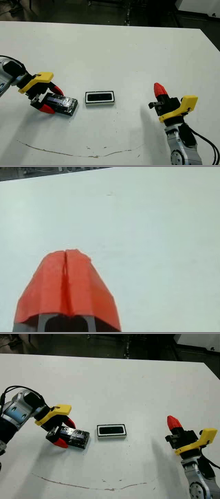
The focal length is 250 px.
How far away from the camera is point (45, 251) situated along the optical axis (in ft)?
0.962

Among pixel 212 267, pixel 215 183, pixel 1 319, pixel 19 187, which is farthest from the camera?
pixel 19 187

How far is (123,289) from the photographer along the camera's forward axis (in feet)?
0.737

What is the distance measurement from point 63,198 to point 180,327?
35.1 cm

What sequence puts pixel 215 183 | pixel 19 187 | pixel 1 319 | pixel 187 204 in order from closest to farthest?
pixel 1 319 < pixel 187 204 < pixel 215 183 < pixel 19 187

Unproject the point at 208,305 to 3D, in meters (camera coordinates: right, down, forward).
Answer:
(0.076, 0.044, 0.205)

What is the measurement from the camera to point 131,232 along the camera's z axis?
32.3 centimetres

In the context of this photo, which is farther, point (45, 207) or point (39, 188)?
point (39, 188)

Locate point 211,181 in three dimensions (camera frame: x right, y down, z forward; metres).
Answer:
(0.169, -0.113, 0.477)

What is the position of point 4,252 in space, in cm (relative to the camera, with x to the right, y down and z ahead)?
(-13.2, 0.3, 29.5)

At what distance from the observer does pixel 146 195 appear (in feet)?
1.446

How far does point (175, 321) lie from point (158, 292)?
1.38 inches

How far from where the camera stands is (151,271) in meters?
0.248

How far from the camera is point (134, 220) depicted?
1.164 feet

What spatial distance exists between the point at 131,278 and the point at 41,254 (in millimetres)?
114

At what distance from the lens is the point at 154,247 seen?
0.287 m

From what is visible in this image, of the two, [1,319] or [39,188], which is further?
[39,188]

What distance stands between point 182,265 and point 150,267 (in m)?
0.029

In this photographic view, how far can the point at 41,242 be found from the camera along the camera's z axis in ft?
1.035

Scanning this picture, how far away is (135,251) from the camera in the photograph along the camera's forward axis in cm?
28.3

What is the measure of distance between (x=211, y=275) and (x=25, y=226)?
0.258 metres

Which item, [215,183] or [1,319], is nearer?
[1,319]

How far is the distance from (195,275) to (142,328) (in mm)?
82
